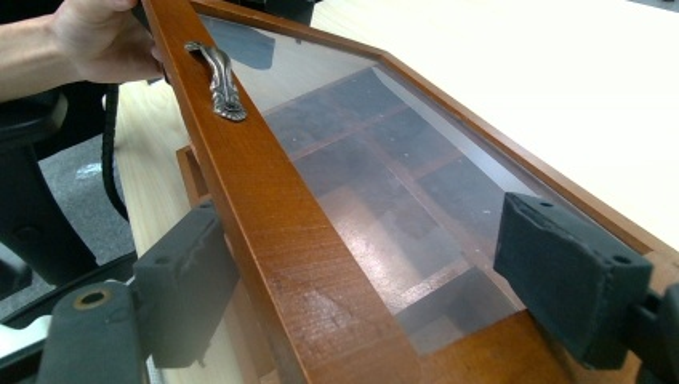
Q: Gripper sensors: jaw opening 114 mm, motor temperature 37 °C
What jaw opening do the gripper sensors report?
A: The reported jaw opening is 114 mm.
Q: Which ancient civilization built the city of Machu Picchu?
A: The Inca
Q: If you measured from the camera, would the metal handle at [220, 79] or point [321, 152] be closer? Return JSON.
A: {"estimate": "metal handle at [220, 79]"}
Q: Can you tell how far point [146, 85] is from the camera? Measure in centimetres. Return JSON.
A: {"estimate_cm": 47.1}
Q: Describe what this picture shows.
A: A person's hand holds the edge of a brown box lid with a see-through panel, on a pale table between two dark gripper jaws.
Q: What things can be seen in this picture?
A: Compartment box, lid, handle, hand, table, gripper jaws, chair
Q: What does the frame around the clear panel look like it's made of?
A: Wood
